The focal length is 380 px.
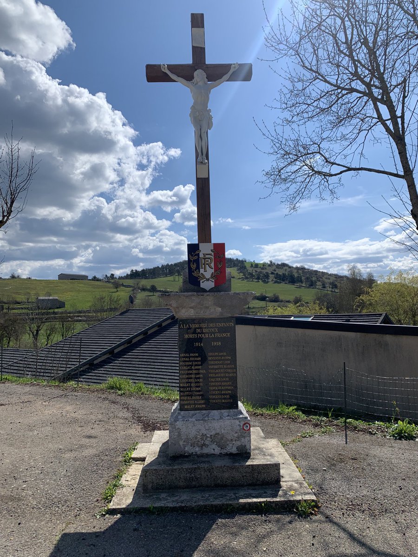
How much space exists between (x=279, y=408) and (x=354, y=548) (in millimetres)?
5046

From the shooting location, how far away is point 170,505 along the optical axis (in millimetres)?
3889

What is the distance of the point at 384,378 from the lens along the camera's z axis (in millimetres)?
8883

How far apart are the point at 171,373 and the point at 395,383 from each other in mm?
8359

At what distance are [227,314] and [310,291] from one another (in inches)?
2719

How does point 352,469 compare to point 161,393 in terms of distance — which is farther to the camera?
point 161,393

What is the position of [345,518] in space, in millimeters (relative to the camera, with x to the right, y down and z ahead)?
(1332, 2344, 3707)

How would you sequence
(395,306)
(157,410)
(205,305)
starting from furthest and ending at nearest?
(395,306) → (157,410) → (205,305)

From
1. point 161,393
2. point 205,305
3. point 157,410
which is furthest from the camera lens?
point 161,393

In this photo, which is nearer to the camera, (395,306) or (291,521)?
(291,521)

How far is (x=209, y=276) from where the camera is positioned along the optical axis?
4.79 metres

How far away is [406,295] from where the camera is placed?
2788cm

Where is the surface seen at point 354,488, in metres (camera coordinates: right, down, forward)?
(1.64, 2.37, 4.29)

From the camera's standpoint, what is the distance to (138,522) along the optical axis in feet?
12.1

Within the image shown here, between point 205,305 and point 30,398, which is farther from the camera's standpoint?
point 30,398

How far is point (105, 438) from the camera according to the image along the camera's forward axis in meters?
6.28

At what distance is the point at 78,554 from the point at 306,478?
261 cm

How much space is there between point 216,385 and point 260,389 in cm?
775

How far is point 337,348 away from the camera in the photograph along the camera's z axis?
34.9 ft

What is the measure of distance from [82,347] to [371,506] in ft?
59.5

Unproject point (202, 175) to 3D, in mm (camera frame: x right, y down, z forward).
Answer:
(-86, -1421, 5215)

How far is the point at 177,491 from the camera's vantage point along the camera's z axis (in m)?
4.18

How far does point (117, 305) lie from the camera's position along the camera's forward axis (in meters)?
50.4
